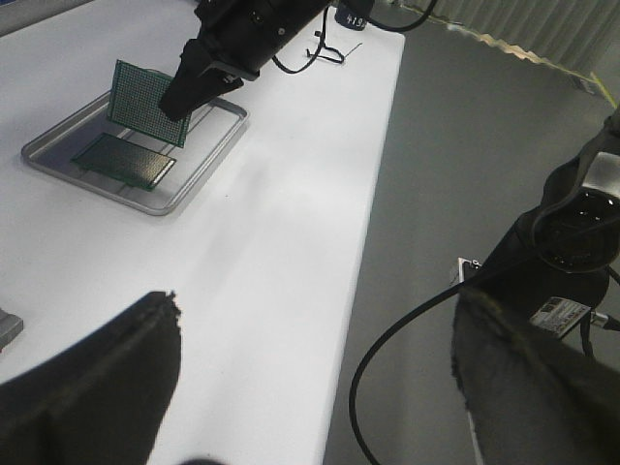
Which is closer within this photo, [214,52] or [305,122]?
[214,52]

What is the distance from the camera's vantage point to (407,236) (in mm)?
1585

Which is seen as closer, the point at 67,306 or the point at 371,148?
the point at 67,306

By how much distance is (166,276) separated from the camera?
0.384 meters

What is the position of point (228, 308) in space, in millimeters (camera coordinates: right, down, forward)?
(-66, 78, 378)

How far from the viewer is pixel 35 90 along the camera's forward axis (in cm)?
51.6

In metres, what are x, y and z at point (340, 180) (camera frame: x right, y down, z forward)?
(0.035, -0.036, 0.565)

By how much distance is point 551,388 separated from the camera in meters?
0.072

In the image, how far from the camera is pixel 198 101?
0.429 metres

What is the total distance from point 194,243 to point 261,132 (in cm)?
21.9

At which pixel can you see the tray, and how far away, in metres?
(185, 189), 0.463 metres

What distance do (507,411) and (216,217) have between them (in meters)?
0.392

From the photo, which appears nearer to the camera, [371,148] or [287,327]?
[287,327]

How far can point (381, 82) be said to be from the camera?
83.9 centimetres

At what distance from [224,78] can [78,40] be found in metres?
0.330

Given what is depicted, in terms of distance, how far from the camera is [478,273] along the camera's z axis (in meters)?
0.451

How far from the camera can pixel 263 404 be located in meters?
0.327

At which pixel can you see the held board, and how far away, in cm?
(140,102), 45.3 cm

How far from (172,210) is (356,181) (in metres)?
0.228
